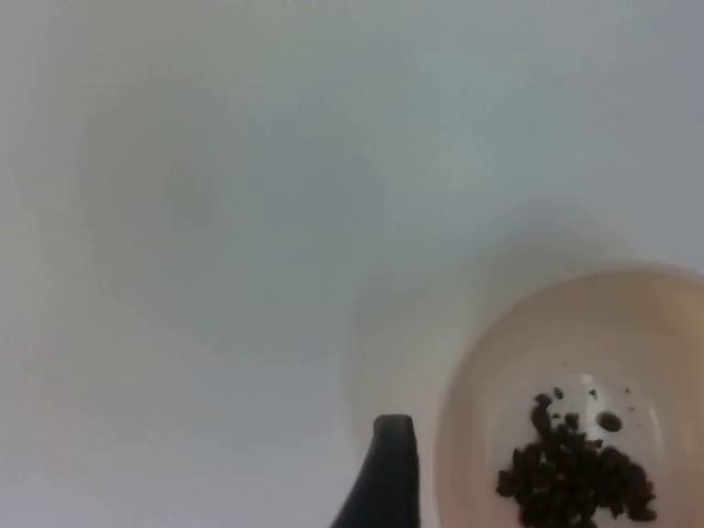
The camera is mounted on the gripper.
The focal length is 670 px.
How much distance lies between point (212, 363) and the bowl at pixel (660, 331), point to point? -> 18.8 centimeters
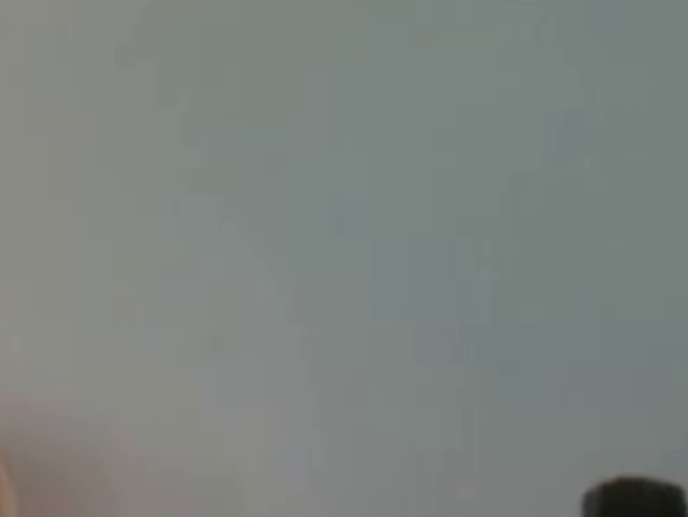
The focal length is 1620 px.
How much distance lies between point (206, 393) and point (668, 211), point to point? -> 17.7 centimeters
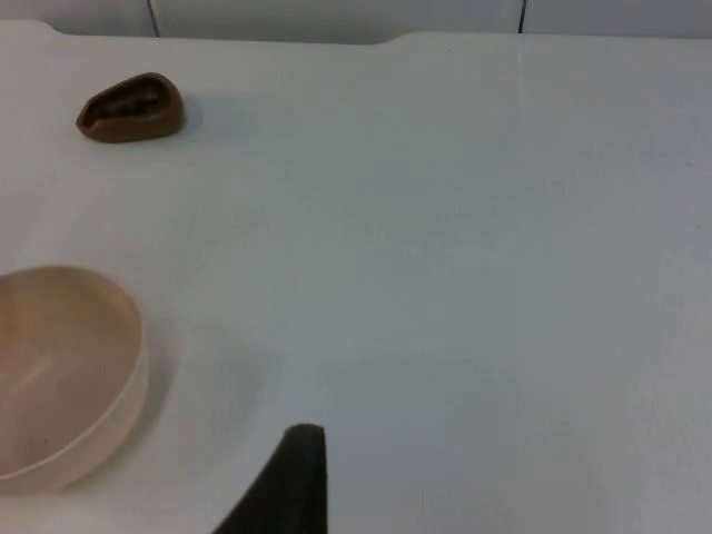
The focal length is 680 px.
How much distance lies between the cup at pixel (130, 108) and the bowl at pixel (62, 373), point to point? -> 26.6 centimeters
